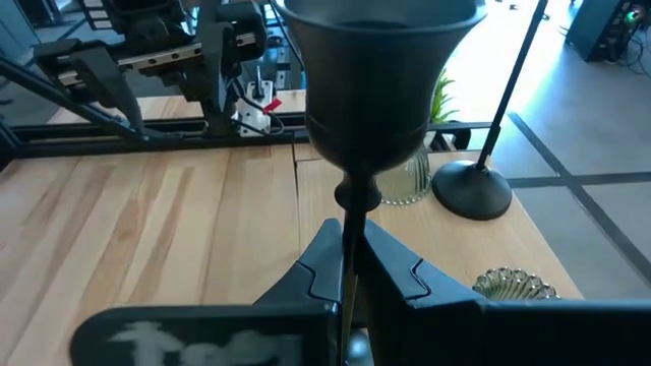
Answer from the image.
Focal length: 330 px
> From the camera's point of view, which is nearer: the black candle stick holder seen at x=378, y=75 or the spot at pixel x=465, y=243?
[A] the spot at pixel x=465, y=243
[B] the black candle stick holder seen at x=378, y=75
B
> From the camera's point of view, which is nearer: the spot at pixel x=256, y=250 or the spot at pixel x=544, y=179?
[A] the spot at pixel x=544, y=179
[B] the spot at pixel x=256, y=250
B
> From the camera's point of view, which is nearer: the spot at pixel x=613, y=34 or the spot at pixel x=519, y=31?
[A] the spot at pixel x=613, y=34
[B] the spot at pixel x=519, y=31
A
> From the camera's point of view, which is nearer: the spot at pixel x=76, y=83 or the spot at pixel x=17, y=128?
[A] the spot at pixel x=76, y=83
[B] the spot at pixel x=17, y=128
A
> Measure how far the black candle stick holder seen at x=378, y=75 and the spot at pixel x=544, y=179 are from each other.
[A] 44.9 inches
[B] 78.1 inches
B
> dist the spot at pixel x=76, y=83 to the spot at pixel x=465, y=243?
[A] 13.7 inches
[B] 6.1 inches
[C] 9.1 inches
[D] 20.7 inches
A
